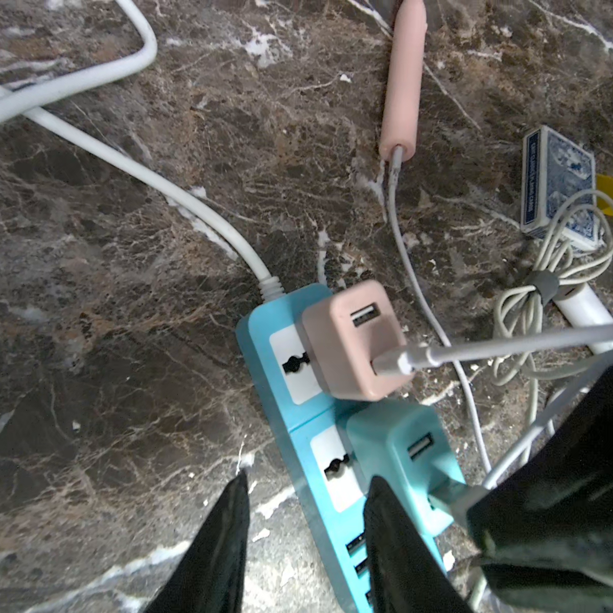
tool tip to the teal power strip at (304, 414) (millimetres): 66
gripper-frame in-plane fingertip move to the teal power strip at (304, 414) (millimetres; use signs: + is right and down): (2, 31)
